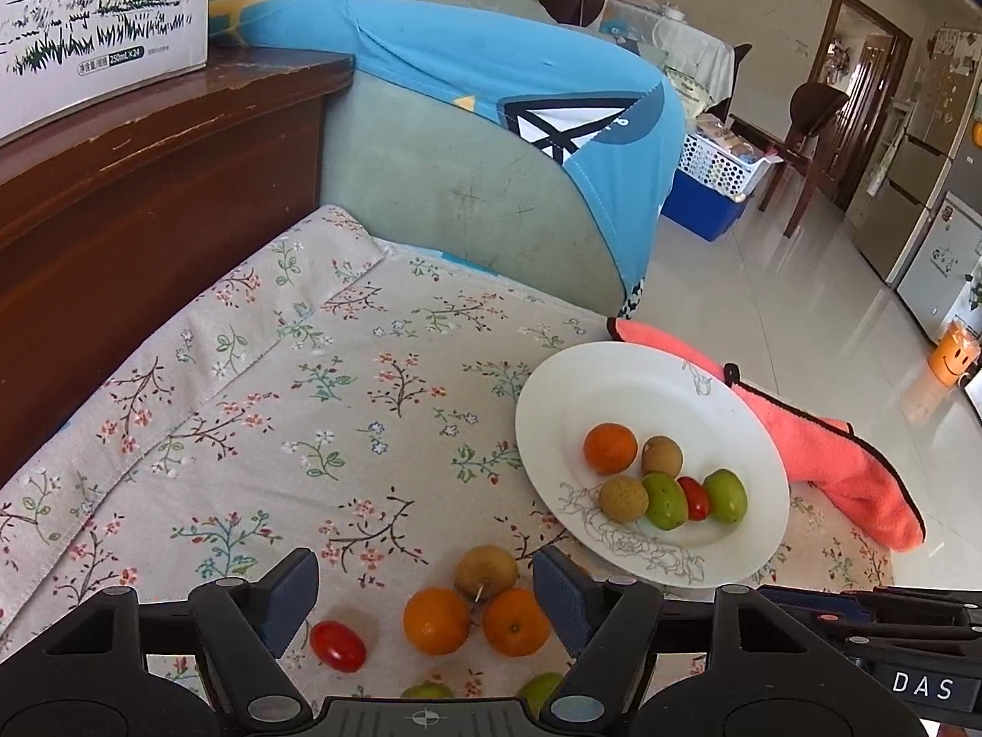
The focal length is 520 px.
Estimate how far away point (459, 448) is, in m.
0.32
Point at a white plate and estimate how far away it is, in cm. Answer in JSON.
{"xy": [656, 393], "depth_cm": 37.5}
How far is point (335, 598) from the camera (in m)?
0.24
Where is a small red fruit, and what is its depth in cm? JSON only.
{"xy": [695, 493], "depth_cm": 29.2}
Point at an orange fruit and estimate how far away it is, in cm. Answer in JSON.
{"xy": [436, 615], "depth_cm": 21.9}
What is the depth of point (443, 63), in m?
0.36
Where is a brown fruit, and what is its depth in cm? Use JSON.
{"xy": [486, 572], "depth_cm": 24.1}
